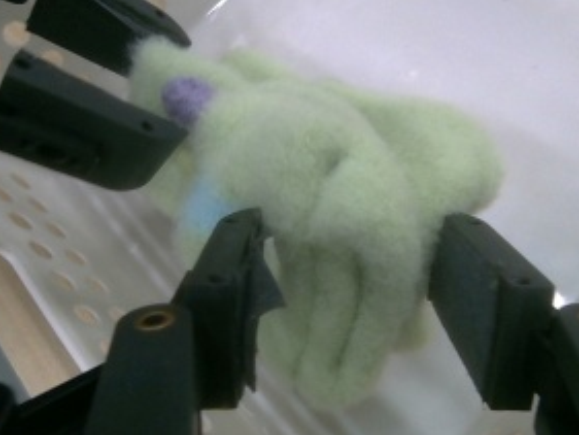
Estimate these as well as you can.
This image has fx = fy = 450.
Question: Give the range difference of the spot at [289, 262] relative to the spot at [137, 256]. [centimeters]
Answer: -8.2

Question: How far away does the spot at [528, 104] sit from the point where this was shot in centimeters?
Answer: 15.7

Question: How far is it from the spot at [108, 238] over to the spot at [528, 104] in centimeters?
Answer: 17.2

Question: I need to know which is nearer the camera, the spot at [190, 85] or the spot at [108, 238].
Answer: spot at [190, 85]

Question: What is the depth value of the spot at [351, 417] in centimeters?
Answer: 14.7

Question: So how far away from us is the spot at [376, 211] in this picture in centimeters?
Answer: 9.1

